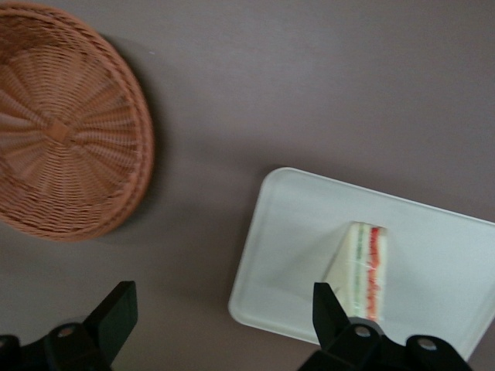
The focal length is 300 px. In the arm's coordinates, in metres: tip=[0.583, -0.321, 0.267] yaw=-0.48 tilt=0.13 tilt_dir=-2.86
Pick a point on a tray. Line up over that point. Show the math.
Tray: at (294, 254)
Spot straight below the gripper: (257, 179)
Offset right in the picture ≈ 0.054 m
Offset up in the picture ≈ -0.114 m
Picture right, in the arm's axes = (cos(yaw), sin(yaw)) = (cos(-0.48), sin(-0.48)) = (0.887, -0.462)
Picture up, in the arm's axes = (-sin(yaw), cos(yaw)) = (0.462, 0.887)
Move = offset right × picture right + offset up × picture up = 0.054 × (0.887, -0.462) + (-0.114) × (0.462, 0.887) = (-0.005, -0.126) m
Target = tip + move = (0.583, -0.321) + (-0.005, -0.126) = (0.578, -0.447) m
Length of the move = √((-0.005)² + (-0.126)²) = 0.126 m
Lined up before moving (within 0.02 m)? 0.126 ≥ 0.02, so no
